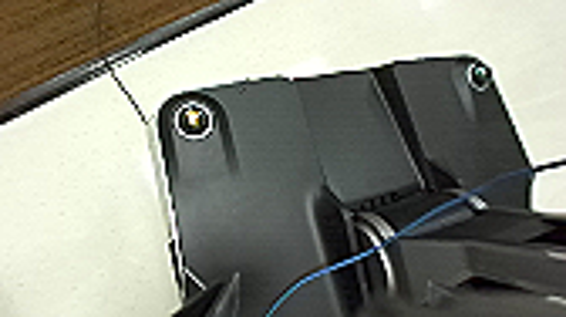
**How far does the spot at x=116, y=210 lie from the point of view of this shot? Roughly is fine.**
approx. 65 centimetres

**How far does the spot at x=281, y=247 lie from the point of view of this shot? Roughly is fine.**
approx. 41 centimetres

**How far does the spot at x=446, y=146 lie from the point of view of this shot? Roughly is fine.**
approx. 53 centimetres

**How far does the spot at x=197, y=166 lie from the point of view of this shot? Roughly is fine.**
approx. 42 centimetres

